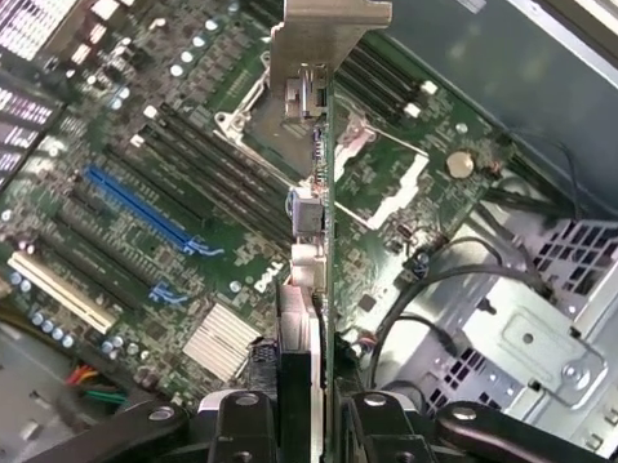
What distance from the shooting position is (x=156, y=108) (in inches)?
13.98

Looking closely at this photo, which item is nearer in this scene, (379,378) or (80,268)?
(80,268)

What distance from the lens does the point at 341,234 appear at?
0.378 m

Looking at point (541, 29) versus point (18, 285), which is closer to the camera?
point (541, 29)

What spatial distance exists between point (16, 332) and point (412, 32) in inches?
13.64

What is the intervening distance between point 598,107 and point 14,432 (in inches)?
14.03

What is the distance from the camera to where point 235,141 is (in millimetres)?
365

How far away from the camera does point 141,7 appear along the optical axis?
34.8 cm

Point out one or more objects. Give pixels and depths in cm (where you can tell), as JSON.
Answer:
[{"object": "gpu", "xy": [312, 241]}, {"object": "motherboard", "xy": [190, 74], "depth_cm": 36.1}]

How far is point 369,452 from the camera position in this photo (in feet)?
0.286

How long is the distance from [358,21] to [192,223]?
272mm

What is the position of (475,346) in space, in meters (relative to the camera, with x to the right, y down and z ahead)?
(0.098, 0.068, 0.309)

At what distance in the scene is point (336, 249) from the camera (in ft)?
1.242

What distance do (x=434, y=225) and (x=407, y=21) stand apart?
14.6cm

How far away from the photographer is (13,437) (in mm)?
268

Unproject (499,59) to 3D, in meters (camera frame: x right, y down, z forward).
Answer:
(0.111, -0.100, 0.297)

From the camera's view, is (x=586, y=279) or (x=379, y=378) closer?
(x=586, y=279)

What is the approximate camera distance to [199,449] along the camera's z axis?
0.095 meters
